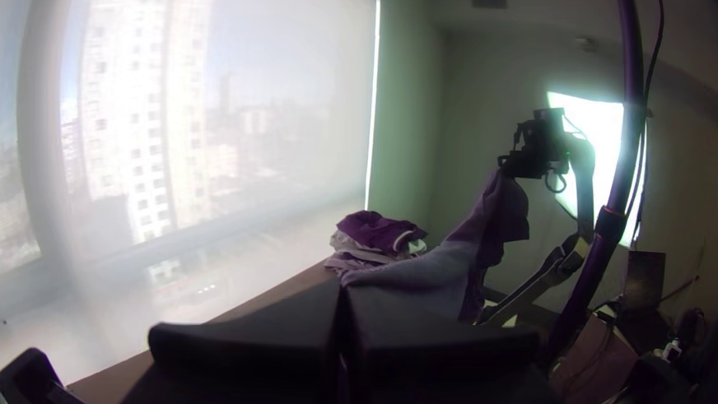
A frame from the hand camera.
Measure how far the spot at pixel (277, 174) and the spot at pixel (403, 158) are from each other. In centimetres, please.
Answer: 87.3 centimetres.
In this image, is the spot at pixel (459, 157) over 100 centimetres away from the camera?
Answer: Yes.
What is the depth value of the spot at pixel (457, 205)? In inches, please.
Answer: 81.0 inches.
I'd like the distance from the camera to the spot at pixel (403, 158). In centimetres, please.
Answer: 164.8 centimetres.
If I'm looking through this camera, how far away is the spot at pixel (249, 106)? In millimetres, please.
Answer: 834 millimetres.
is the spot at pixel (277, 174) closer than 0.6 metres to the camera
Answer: No.
